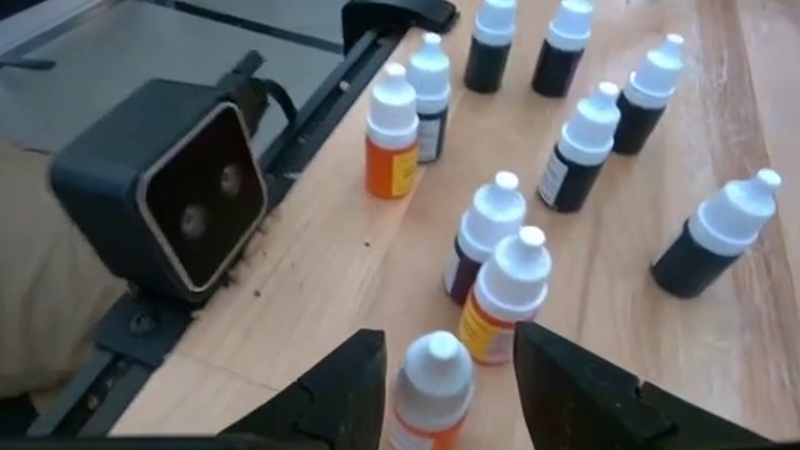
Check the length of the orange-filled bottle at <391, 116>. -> About 4.7 cm, I think.
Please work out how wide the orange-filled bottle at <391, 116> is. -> I'd say 1.6 cm.
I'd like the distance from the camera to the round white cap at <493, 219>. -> Estimated at 12.3 cm.
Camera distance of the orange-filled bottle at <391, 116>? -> 15.5 cm from the camera.
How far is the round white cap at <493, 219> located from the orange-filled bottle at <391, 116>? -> approx 5.5 cm
